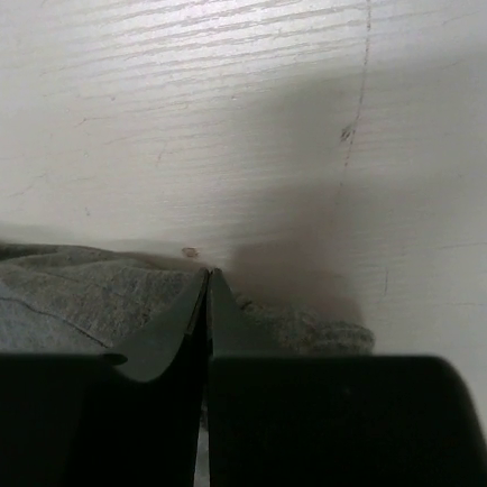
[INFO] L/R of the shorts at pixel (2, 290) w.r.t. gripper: left
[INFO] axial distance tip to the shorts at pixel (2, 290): 1.0 cm
